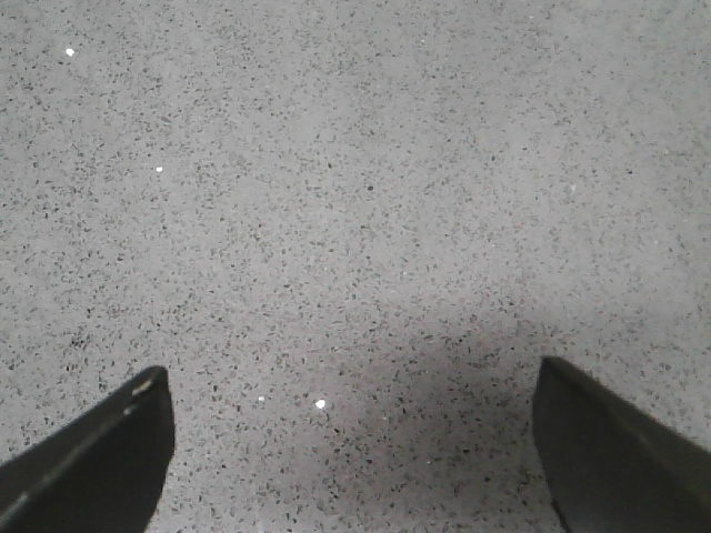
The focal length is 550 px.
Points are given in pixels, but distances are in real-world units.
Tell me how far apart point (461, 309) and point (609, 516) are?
0.194m

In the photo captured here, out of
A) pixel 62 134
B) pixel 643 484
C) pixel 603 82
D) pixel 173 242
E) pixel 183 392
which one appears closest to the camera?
pixel 643 484

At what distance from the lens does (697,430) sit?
0.261 m

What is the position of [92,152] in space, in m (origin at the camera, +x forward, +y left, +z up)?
(0.311, 0.146, 0.057)

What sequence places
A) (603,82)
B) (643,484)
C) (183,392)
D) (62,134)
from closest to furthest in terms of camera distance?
(643,484), (183,392), (62,134), (603,82)

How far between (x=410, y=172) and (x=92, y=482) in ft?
0.830

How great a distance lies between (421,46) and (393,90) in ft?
0.129

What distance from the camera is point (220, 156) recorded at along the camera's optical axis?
31.3cm

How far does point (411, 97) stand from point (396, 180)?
5.9 cm

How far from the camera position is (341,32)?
0.351 metres

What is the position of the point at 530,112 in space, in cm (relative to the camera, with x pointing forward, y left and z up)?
(33.0, -10.7, 8.5)

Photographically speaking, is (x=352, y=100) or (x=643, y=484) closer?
(x=643, y=484)

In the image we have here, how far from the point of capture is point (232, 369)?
0.875 feet

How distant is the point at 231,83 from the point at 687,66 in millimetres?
284

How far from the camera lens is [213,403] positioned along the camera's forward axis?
260mm

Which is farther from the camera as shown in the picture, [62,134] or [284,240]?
[62,134]

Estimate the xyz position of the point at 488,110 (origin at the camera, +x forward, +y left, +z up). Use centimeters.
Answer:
(33.0, -8.2, 8.6)

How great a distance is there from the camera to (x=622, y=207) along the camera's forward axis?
0.306 metres

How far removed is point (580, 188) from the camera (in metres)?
0.311

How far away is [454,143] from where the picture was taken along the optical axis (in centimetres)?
32.0

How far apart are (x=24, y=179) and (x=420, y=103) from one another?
22.8cm

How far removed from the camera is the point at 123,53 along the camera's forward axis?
0.340 metres

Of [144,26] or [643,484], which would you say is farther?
[144,26]
